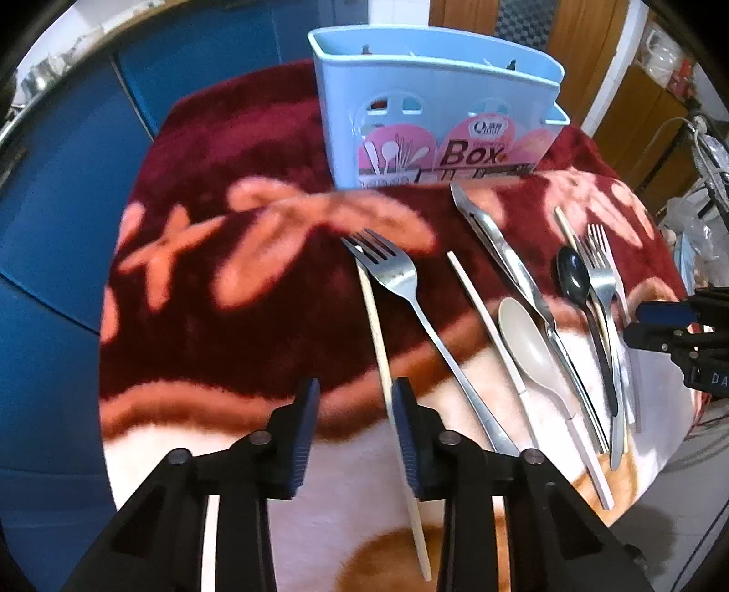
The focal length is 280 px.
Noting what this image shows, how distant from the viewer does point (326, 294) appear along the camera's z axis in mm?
152

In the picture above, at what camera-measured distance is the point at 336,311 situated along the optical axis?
0.15 m

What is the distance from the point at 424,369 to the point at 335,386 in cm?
4.5

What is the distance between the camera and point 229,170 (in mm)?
206

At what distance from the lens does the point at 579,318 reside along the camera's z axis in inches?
5.68

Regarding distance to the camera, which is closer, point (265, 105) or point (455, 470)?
point (455, 470)

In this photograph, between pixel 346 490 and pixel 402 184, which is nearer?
pixel 346 490

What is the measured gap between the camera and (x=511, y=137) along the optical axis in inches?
5.87

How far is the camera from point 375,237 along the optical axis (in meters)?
0.16

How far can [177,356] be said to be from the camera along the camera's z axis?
0.14 m

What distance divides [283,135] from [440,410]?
25.0cm

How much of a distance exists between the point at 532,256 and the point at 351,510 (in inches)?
7.32

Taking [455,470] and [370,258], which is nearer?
[455,470]

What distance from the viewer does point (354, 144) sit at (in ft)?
0.48

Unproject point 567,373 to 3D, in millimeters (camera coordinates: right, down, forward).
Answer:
(125, 37, 132)

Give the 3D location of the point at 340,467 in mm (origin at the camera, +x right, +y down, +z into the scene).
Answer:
(-9, 75, 121)

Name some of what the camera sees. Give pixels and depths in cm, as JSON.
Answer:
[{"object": "white chopstick", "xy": [492, 328], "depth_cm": 13.9}, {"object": "pale blue plastic utensil box", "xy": [437, 104], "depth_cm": 12.0}, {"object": "steel fork", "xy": [409, 300], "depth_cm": 14.1}, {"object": "beige plastic spoon", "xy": [523, 336], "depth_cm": 13.5}, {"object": "wooden chopstick", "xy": [378, 346], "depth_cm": 13.8}, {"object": "dark red fleece blanket", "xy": [255, 318], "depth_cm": 14.9}]

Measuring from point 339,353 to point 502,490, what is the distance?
0.10 meters
